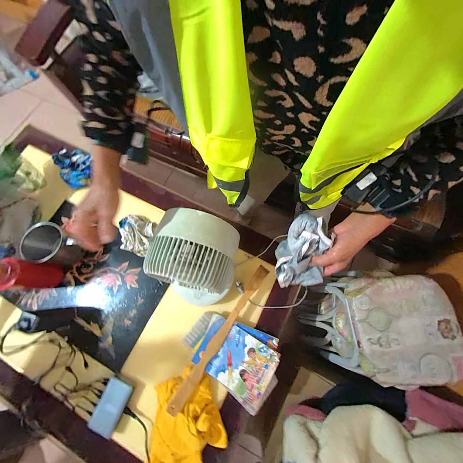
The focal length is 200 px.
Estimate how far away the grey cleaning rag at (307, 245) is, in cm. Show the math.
Endpoints: (304, 212), (304, 286)
True span: about 15.1 cm
Span in pixels = 286 - 212 = 74 px
Depth = focal length * true span / span in pixels = 200 * 15.1 / 74 = 40.8 cm
